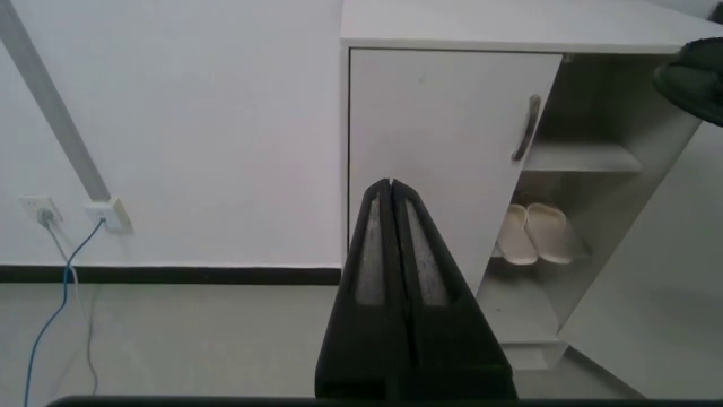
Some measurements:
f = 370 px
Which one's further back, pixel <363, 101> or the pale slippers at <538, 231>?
pale slippers at <538, 231>
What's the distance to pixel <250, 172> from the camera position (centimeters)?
79.4
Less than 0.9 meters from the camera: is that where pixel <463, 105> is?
yes
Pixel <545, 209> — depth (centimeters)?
73.6
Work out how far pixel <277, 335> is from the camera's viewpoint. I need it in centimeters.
91.8
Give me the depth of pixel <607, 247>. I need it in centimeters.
64.4
